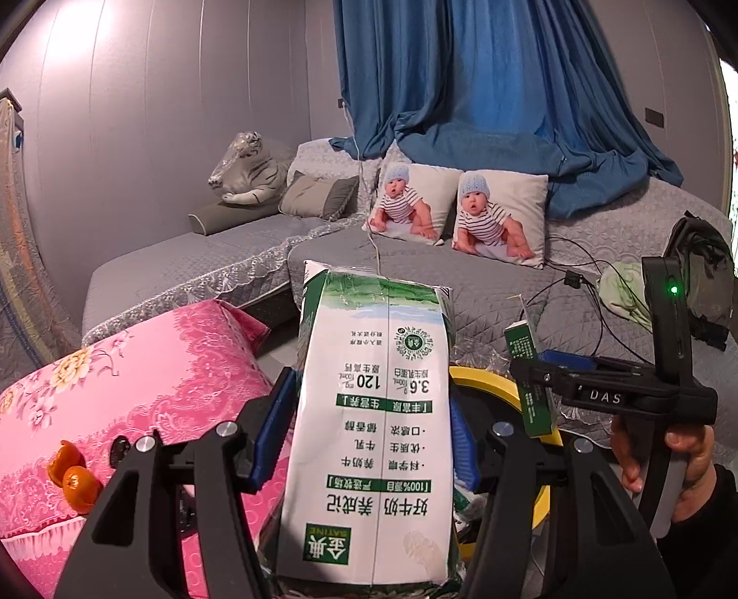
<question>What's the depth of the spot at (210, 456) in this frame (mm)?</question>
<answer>About 61 mm.</answer>
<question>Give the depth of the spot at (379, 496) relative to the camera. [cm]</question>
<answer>About 7.0 cm.</answer>
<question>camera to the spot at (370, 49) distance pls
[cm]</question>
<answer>About 137.9 cm.</answer>
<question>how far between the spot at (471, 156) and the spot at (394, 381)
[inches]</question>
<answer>About 54.3 in.</answer>
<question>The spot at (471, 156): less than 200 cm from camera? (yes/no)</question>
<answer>Yes.</answer>
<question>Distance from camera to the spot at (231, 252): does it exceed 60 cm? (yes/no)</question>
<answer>Yes.</answer>
